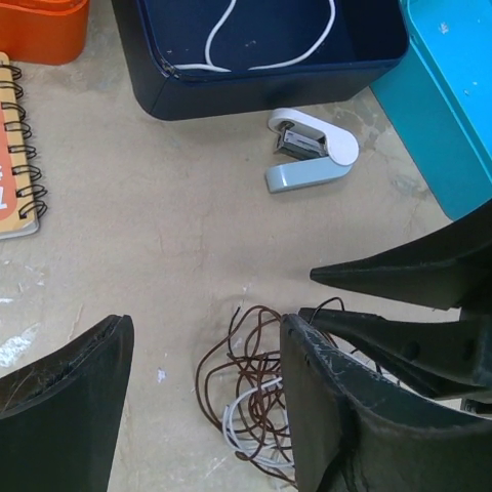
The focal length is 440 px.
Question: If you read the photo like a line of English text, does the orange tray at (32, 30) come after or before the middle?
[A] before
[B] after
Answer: [A]

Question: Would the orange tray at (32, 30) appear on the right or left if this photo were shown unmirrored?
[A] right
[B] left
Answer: [B]

